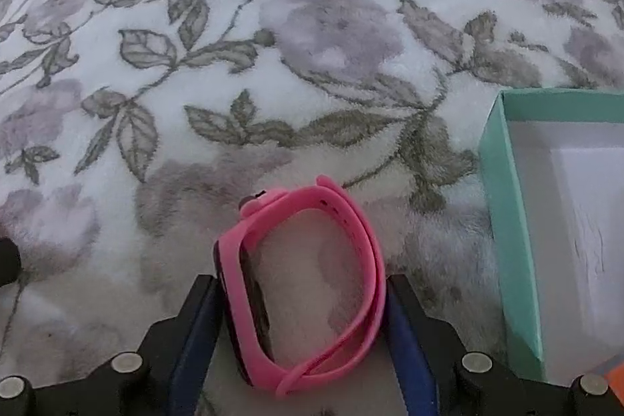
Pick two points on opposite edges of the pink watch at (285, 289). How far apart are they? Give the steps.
True size ≈ 4.6 cm
Endpoints: (228, 305), (383, 264)
Size in pixels = √((383 - 228)² + (305 - 264)²) = 160 px
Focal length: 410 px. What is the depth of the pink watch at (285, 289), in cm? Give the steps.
Depth = focal length × true size / size in pixels = 410 × 4.6 / 160 = 11.8 cm
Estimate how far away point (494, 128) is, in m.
0.119
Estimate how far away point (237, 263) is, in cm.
12.0
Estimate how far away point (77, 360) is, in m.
0.120
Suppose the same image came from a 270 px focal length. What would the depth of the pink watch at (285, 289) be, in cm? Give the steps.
Depth = focal length × true size / size in pixels = 270 × 4.6 / 160 = 7.8 cm
